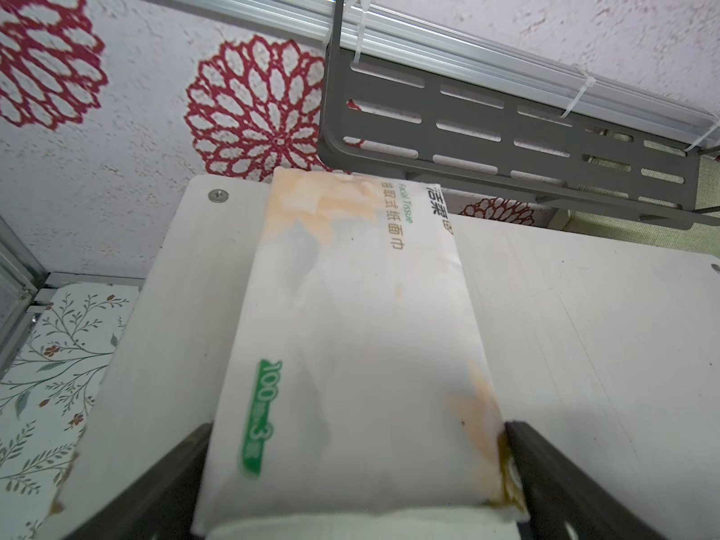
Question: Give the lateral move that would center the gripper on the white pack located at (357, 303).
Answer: 5 mm left

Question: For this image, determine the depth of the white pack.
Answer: 99 mm

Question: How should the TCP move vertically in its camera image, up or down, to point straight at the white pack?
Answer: up

